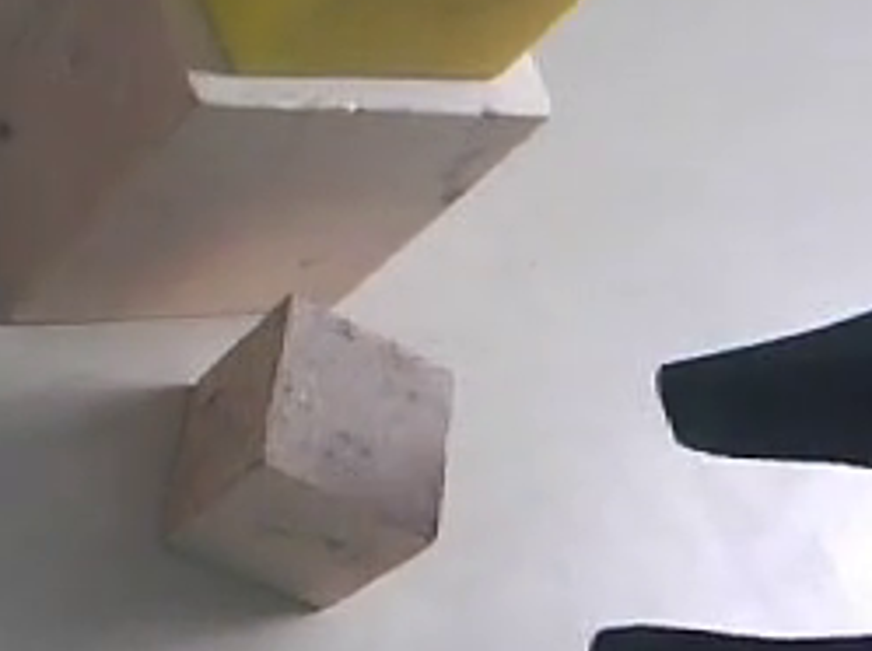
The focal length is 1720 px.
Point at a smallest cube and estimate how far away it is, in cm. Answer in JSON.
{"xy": [309, 470], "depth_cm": 30.7}
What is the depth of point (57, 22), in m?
0.303
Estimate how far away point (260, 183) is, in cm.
30.7
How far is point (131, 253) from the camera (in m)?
0.317
